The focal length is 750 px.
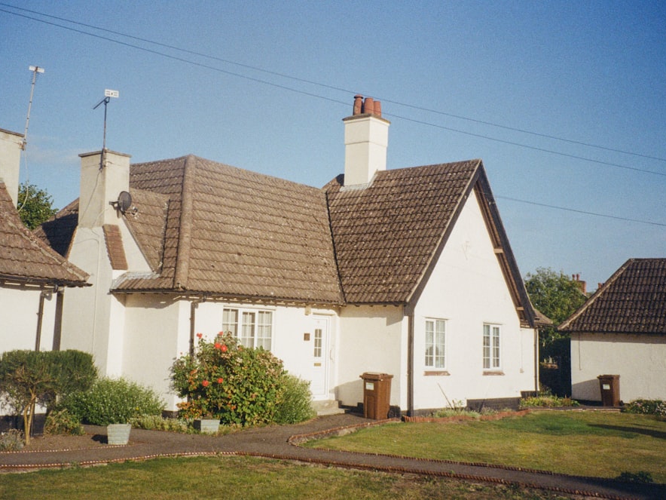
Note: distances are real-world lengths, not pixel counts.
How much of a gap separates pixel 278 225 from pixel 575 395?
1591cm

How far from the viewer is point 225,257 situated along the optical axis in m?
19.9

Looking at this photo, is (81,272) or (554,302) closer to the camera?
(81,272)

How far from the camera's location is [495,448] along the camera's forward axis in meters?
16.1

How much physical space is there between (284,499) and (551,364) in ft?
101

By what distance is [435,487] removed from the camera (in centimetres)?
1148

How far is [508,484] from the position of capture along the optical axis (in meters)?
11.6

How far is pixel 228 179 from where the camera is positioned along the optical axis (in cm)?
2279

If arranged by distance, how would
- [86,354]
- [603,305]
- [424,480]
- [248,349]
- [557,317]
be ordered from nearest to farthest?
[424,480] → [86,354] → [248,349] → [603,305] → [557,317]

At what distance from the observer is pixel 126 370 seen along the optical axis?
18932 mm

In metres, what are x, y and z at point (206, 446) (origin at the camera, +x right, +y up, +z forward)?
(-2.41, -3.76, 14.36)

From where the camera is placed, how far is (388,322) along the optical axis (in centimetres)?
2112

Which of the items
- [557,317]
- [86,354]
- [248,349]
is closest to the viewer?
[86,354]

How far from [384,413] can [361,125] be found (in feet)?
34.5

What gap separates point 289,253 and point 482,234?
22.5 feet

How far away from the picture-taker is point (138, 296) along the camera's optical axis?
1903cm

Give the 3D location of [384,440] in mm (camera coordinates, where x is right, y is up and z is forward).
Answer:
(1137, -4198, 16529)

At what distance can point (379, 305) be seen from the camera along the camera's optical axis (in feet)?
70.0

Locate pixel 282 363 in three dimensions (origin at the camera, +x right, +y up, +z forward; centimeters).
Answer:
(-125, -282, 1872)

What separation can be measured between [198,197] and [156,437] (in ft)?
25.0

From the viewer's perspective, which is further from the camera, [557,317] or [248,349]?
[557,317]

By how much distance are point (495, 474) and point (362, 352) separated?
951 centimetres

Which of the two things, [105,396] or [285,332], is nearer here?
[105,396]
